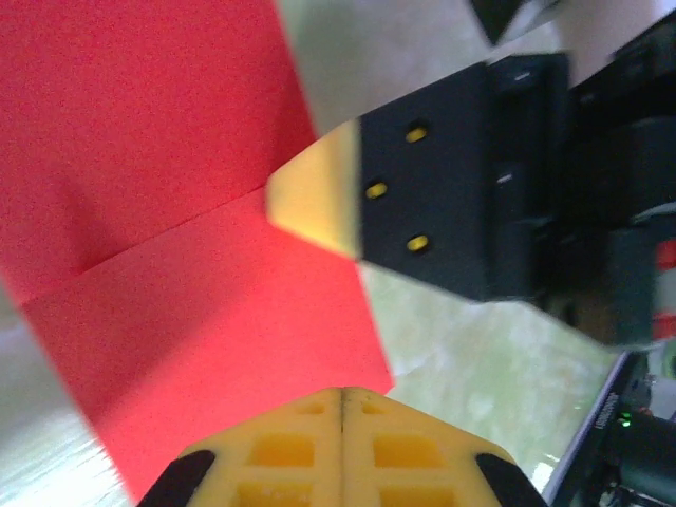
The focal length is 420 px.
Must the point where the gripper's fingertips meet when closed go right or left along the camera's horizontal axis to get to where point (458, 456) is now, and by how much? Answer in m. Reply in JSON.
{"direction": "right", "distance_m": 0.017}

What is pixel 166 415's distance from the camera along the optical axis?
4.56 inches

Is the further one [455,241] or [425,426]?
[455,241]

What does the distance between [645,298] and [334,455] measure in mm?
64

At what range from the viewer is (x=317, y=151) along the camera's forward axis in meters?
0.11

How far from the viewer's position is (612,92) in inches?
3.63

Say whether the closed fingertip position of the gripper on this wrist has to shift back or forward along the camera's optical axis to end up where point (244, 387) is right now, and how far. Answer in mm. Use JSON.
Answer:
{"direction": "forward", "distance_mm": 36}

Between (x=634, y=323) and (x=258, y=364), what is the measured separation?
0.335 ft

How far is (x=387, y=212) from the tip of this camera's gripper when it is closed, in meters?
0.04

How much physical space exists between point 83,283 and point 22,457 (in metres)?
0.04

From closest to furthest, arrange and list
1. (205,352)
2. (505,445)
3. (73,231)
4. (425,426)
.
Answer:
(425,426) < (73,231) < (205,352) < (505,445)

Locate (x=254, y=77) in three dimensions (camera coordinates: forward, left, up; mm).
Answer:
(128, 26, 54)

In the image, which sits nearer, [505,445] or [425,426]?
[425,426]

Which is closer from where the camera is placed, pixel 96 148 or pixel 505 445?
pixel 96 148

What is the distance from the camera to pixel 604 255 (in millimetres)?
79

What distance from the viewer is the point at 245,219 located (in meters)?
0.13

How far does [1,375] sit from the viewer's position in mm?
92

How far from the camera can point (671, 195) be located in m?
0.07

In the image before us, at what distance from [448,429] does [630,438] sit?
35.2 cm

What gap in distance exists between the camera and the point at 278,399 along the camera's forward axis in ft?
0.46

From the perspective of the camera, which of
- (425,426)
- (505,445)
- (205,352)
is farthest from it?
(505,445)

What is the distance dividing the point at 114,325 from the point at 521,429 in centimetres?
24.7

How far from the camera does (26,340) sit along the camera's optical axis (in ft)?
0.31

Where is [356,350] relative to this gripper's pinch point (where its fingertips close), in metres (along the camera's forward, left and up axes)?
(0.067, -0.006, -0.008)

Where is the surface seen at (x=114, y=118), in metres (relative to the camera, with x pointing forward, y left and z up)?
(0.104, 0.056, 0.034)

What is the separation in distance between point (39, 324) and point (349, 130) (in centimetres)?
8.7

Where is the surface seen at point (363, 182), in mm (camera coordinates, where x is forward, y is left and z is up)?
(104, -6, 18)
